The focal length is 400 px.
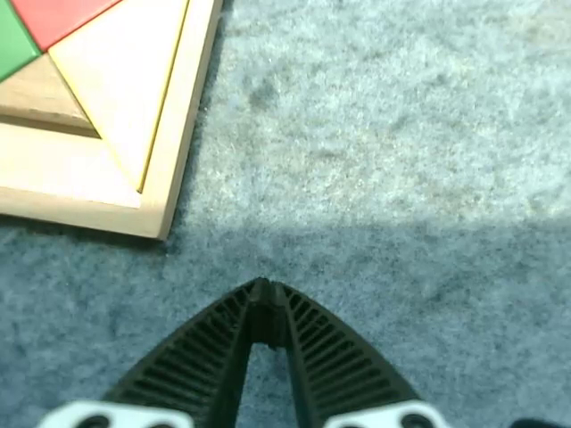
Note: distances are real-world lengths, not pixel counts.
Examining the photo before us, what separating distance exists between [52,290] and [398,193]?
0.420ft

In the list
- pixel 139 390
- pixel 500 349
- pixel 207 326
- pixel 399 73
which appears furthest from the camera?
pixel 399 73

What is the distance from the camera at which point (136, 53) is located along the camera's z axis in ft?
0.491

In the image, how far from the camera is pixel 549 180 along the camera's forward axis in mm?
141

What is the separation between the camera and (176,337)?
0.315 ft

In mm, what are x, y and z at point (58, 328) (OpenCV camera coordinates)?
(-83, 40, 141)

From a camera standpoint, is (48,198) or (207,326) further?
(48,198)

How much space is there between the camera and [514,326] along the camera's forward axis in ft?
0.437

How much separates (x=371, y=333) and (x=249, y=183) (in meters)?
0.068

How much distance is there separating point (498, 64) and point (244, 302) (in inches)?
4.97

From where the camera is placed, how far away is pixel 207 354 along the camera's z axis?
9.3 centimetres

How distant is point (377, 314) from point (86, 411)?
9.2 cm

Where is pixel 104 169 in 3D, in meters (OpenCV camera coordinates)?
(-0.069, -0.016, 0.146)

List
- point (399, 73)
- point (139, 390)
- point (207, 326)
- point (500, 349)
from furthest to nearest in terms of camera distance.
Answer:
point (399, 73) → point (500, 349) → point (207, 326) → point (139, 390)

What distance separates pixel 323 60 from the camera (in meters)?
0.155

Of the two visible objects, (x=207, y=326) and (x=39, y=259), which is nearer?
(x=207, y=326)

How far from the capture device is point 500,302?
0.135m

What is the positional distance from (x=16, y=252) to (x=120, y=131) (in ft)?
0.193

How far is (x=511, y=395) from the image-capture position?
0.129 meters

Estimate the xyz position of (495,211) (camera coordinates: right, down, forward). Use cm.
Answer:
(6.9, -0.1, 14.1)

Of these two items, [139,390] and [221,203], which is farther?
[221,203]

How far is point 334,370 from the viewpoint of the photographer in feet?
0.291

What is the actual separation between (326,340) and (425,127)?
0.089m
